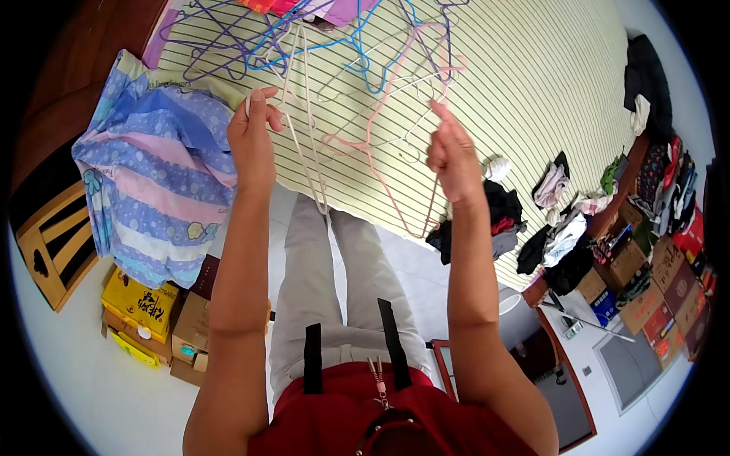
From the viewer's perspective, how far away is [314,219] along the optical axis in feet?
2.509

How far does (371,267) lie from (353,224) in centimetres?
20.2

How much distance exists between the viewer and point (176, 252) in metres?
0.506

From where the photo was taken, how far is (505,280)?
109.9 centimetres

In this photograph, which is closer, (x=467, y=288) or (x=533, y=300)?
(x=467, y=288)

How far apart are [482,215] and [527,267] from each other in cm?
101.5

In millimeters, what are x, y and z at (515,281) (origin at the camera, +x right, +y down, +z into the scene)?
(868, 378, 1110)

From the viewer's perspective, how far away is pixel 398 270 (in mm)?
1429

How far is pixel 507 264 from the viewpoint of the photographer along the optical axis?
1.020 m

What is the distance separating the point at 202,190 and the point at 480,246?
26.73 inches

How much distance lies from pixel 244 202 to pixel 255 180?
0.097 ft

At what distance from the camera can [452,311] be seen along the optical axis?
0.343m

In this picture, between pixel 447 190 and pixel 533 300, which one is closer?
pixel 447 190

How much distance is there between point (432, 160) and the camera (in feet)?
1.076

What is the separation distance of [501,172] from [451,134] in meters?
0.476

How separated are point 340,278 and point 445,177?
0.460m

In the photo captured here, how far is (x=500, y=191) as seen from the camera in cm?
70.1

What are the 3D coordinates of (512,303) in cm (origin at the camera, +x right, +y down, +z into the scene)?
(141.1, 84.7, 180.7)

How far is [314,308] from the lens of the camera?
0.494m

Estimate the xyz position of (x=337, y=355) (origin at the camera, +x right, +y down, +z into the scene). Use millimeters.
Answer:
(-51, 258, 372)
